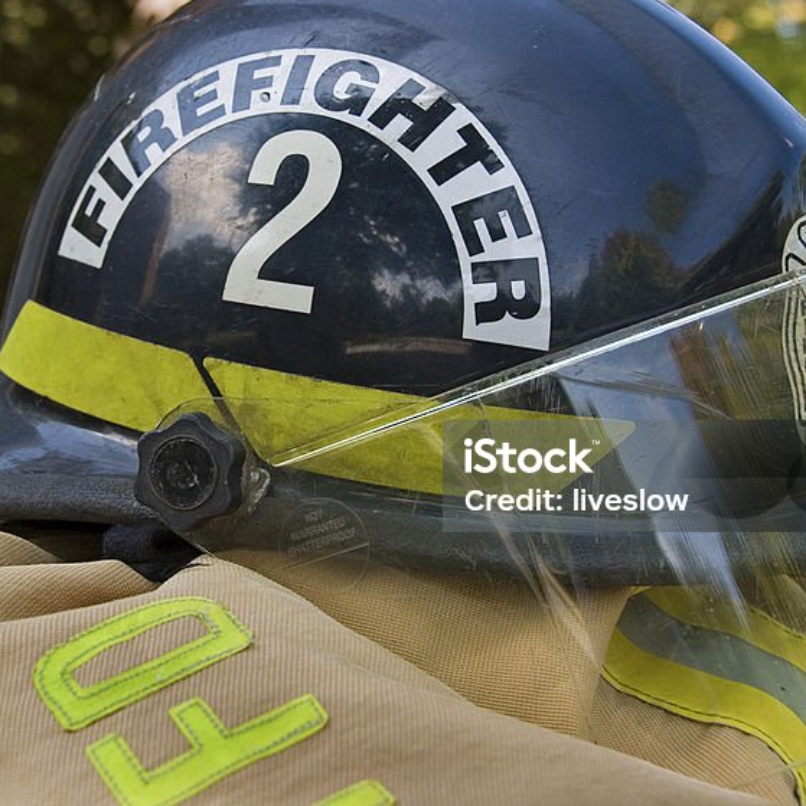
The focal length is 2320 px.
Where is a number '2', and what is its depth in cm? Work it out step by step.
Position in the image: (284, 221)
Edges: (257, 306), (312, 130)
Size in pixels = sqrt((312 - 257)**2 + (306 - 130)**2) = 184 px
Real size ~ 5.8 cm
Depth = focal length * real size / size in pixels = 2320 * 5.8 / 184 = 73.1 cm
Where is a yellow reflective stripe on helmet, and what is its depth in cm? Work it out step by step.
Position in the image: (257, 403)
Edges: (0, 355), (612, 447)
Size in pixels = sqrt((612 - 0)**2 + (447 - 355)**2) = 619 px
Real size ~ 19.5 cm
Depth = focal length * real size / size in pixels = 2320 * 19.5 / 619 = 73.1 cm
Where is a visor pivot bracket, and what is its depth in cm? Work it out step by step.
Position in the image: (189, 472)
Edges: (156, 512), (224, 430)
Size in pixels = sqrt((224 - 156)**2 + (512 - 430)**2) = 107 px
Real size ~ 3.1 cm
Depth = focal length * real size / size in pixels = 2320 * 3.1 / 107 = 67.2 cm
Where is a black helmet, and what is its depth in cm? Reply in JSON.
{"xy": [418, 286], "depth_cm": 71.7}
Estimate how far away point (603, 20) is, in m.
0.744
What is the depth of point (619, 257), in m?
0.709
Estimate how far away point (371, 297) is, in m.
0.721
